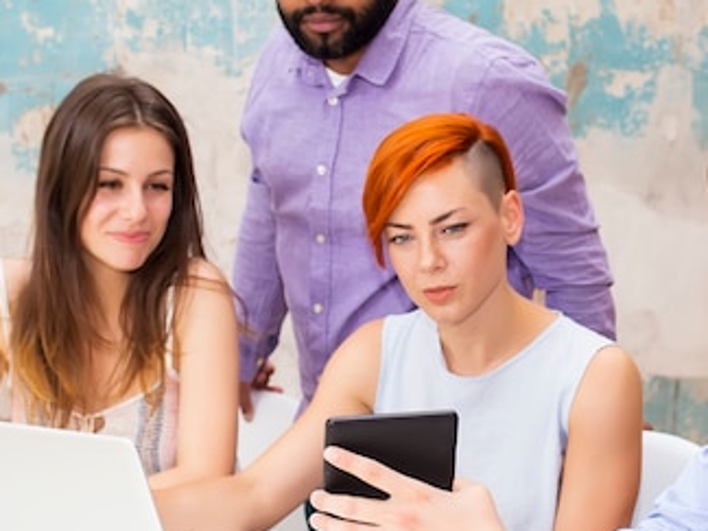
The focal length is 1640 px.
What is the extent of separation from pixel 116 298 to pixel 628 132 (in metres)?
1.98

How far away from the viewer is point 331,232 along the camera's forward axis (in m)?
2.94

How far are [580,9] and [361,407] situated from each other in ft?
6.84

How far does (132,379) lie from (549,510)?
0.74m

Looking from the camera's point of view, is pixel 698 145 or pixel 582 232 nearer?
pixel 582 232

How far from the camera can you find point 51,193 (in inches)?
106

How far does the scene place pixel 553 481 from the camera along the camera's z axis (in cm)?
229

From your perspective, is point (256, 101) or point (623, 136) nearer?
point (256, 101)

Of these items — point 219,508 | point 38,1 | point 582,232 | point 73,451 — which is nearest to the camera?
point 73,451

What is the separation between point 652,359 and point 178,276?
81.5 inches

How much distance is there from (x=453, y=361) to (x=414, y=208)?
248 mm

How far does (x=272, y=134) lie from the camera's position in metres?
3.02

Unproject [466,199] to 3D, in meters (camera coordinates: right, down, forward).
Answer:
(0.16, -0.09, 2.33)

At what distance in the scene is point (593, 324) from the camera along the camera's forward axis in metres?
2.93

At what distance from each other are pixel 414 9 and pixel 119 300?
28.7 inches

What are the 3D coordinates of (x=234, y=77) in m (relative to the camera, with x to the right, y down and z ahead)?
(-0.29, -0.46, 4.05)

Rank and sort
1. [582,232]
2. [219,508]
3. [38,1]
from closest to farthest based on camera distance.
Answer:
1. [219,508]
2. [582,232]
3. [38,1]

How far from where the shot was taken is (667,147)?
436 centimetres

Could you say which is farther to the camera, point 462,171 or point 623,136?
point 623,136

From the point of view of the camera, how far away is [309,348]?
10.0 ft

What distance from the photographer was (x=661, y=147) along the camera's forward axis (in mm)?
4357

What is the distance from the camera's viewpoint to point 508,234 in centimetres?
242

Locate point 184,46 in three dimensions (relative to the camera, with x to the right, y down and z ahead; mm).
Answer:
(-411, -532, 4022)
